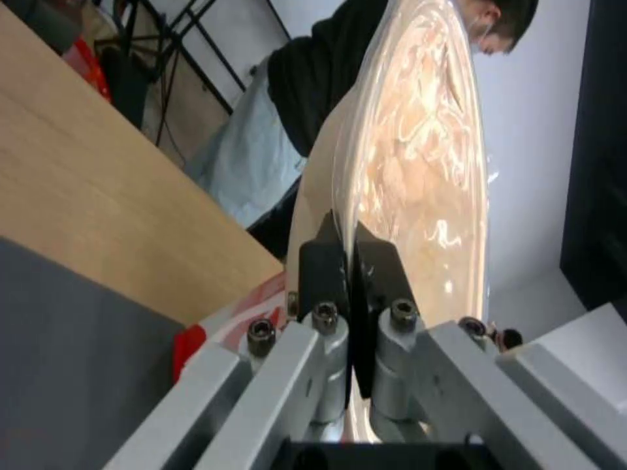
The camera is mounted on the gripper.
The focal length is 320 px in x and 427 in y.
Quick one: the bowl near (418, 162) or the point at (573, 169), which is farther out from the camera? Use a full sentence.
Of the point at (573, 169) and the bowl near (418, 162), the one with the larger depth is the point at (573, 169).
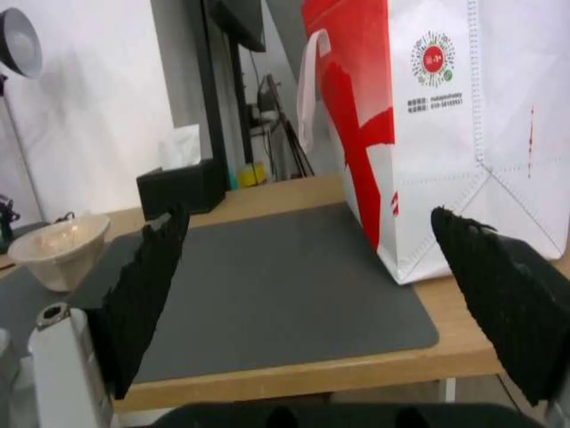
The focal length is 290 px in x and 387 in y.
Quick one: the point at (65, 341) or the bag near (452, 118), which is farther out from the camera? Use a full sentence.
Of the bag near (452, 118) and the point at (65, 341), the one with the larger depth is the bag near (452, 118).
